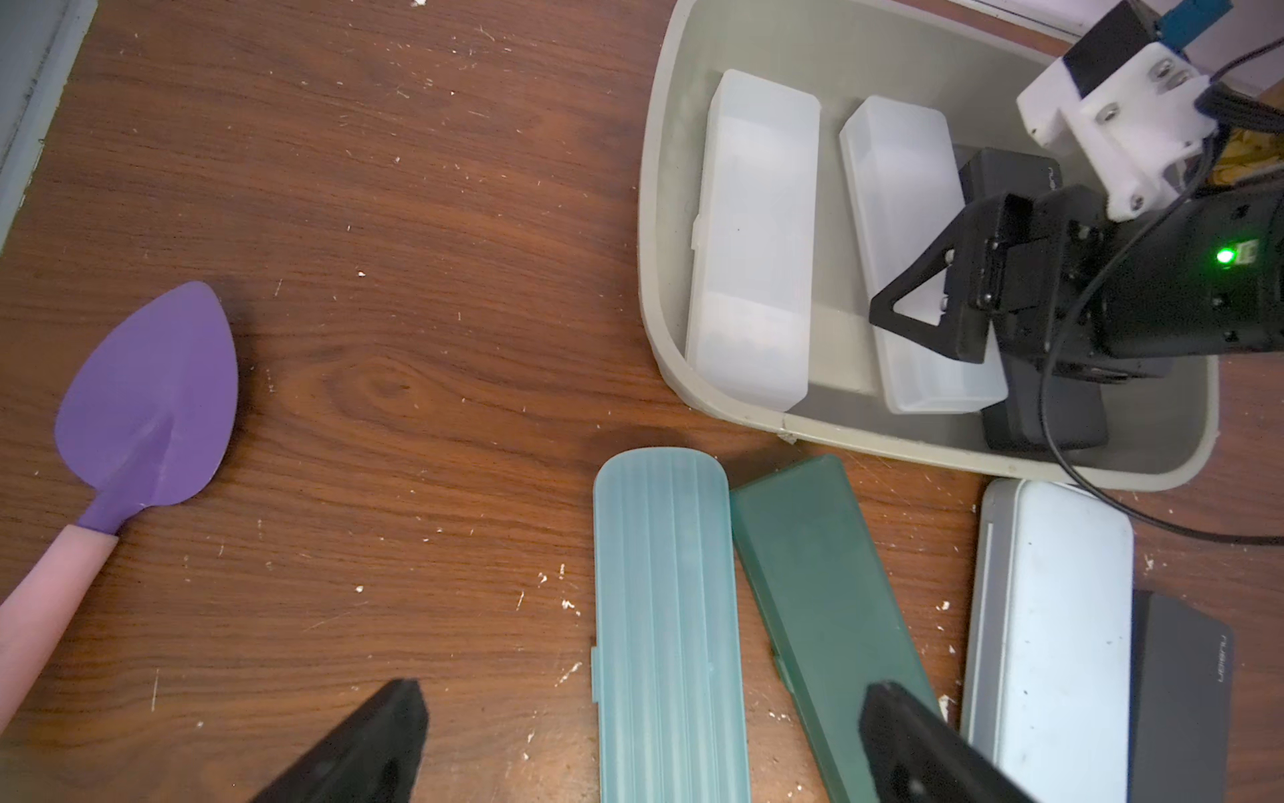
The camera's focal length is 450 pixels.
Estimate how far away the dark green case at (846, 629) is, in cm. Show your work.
True size ≈ 7.4 cm
Opposite edges: (775, 658), (899, 608)
Size in pixels = √((899 − 775)² + (658 − 608)²) = 134 px
Depth = focal length × true size / size in pixels = 450 × 7.4 / 134 = 24.9 cm
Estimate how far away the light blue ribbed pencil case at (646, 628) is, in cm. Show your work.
True size ≈ 7.5 cm
Opposite edges: (597, 632), (737, 622)
Size in pixels = √((737 − 597)² + (632 − 622)²) = 140 px
Depth = focal length × true size / size in pixels = 450 × 7.5 / 140 = 24.1 cm
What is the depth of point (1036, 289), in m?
0.191
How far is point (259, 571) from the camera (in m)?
0.220
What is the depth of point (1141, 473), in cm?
26.0
